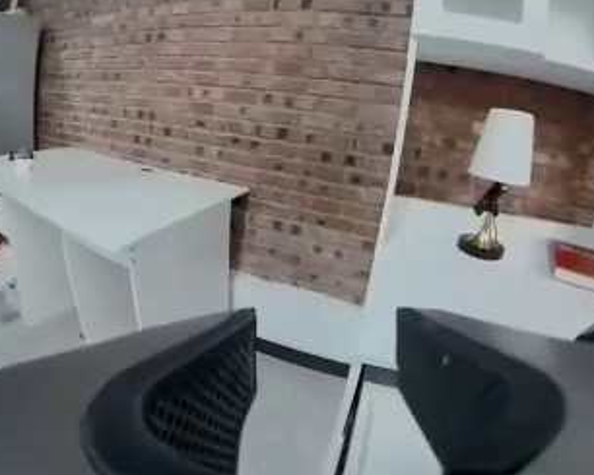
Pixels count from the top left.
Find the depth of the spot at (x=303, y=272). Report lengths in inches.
The depth is 46.9 inches.
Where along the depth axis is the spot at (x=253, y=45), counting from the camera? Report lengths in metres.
Looks like 0.912 metres.
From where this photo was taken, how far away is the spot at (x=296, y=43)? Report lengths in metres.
It's 0.861 metres away.
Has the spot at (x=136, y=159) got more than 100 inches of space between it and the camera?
No.
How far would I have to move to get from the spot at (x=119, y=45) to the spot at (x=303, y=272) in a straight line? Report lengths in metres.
Around 1.365 metres, point to point.
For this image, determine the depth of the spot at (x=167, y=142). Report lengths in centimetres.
The depth is 118.7 centimetres.
